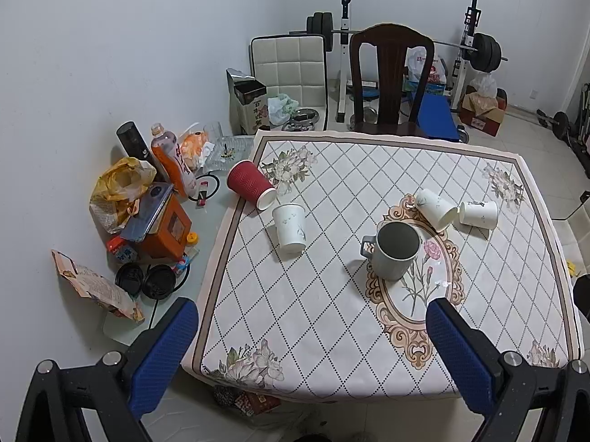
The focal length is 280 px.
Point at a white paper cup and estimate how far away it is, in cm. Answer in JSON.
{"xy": [289, 226], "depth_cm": 56.1}
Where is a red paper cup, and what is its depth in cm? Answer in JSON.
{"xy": [250, 183], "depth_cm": 62.5}
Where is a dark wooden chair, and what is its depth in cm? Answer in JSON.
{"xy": [392, 78], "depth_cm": 119.8}
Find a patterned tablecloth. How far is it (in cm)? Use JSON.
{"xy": [353, 192], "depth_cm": 67.8}
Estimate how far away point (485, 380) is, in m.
0.061
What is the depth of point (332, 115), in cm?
210.2
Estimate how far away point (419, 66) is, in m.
1.805
